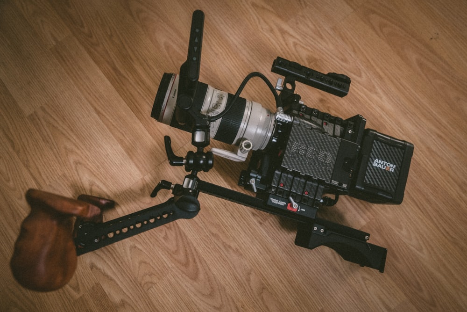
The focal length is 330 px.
The point at (311, 6) from the camera rig at (272, 167), distance?
Roughly 39.5 cm
How far back from the lens is the brown wooden grip at (51, 239)?
Roughly 44.4 cm
Pick the farther one: the point at (441, 252) or the camera rig at (272, 167).
The point at (441, 252)
What's the depth of the point at (311, 6) in this frame?
Roughly 71.3 cm
I need to know: is the lens barrel over 30 cm from the camera? True or false?
True
Compute the depth of the extension arm with holes in camera coordinates.
Roughly 48.2 cm
Using depth, how far is the battery pack at (382, 168) from the brown wooden grip at (51, 239)?
Roughly 51.2 cm
